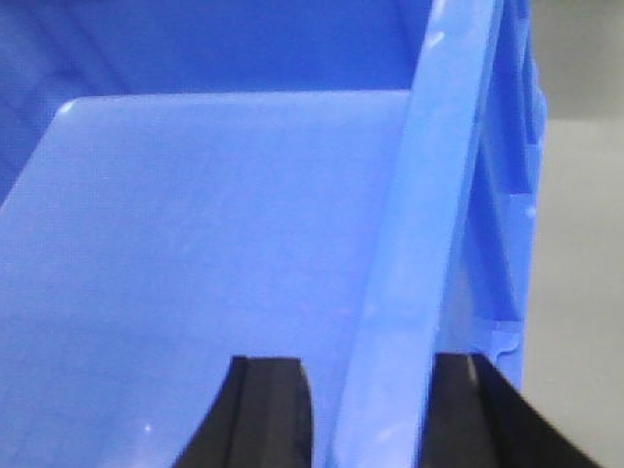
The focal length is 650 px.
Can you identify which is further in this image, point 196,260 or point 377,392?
point 196,260

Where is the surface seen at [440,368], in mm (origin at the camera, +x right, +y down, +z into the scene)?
(22, 23, 111)

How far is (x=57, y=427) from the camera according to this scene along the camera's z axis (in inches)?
12.64

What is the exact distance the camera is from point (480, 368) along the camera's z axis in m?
0.11

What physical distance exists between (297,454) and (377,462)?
1.9cm

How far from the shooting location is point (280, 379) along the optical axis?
0.10m

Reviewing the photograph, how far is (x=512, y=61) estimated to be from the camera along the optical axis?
271 mm

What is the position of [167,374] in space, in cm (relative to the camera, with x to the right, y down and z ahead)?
(-7.0, 6.8, 31.9)

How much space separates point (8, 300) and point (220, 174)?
135 millimetres

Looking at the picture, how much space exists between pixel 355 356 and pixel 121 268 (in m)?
0.27

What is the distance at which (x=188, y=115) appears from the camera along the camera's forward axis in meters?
0.40

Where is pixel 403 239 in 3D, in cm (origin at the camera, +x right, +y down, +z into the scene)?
(1.5, 0.1, 10.5)

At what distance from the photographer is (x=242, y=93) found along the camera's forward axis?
1.288 feet

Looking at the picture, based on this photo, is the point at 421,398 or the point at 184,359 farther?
the point at 184,359

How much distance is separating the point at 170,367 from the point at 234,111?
156 millimetres

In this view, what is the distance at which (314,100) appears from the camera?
1.224ft

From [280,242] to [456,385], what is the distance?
0.24 metres

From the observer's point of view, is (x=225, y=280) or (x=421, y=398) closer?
(x=421, y=398)

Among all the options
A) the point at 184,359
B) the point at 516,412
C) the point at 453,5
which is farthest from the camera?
the point at 184,359

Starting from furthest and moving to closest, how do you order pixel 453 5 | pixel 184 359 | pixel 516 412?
1. pixel 184 359
2. pixel 453 5
3. pixel 516 412

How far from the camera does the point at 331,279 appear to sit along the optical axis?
31.4 centimetres

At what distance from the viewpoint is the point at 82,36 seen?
1.269 feet

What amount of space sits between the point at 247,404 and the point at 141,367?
24.4cm
